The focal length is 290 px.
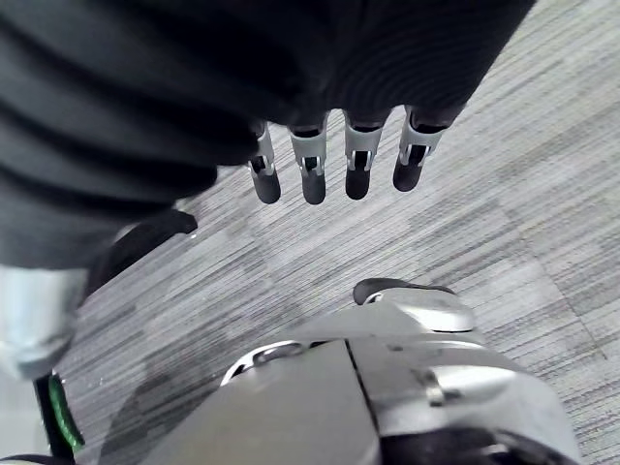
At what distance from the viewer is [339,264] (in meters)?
0.626

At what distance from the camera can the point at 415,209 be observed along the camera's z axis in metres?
0.594

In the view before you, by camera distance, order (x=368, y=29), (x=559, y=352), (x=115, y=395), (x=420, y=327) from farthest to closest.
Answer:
(x=115, y=395) > (x=559, y=352) > (x=420, y=327) > (x=368, y=29)

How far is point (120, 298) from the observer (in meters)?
0.794

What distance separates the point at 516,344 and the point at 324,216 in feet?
1.403

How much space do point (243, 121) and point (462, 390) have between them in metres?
0.152

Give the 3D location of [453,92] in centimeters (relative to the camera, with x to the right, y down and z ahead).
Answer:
(4.4, -4.4, 8.4)

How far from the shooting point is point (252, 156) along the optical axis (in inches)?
3.54

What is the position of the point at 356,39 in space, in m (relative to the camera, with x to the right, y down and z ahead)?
(0.012, -0.047, 0.068)

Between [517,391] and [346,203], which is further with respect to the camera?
[346,203]

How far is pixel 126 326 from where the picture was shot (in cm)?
77.6

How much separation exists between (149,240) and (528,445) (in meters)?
0.853

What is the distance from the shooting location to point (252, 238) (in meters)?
0.700

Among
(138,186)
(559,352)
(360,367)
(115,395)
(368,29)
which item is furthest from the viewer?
(115,395)

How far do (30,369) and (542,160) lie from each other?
766 mm

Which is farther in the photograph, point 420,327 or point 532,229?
point 532,229

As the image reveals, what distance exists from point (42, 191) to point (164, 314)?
0.731m

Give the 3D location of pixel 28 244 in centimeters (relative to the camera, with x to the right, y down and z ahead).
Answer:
(-10.6, 0.1, 11.2)

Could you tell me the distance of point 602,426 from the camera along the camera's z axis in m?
0.458

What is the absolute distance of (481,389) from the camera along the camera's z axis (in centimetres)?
14.0

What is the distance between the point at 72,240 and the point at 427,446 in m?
0.162

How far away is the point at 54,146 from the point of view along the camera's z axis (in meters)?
0.069
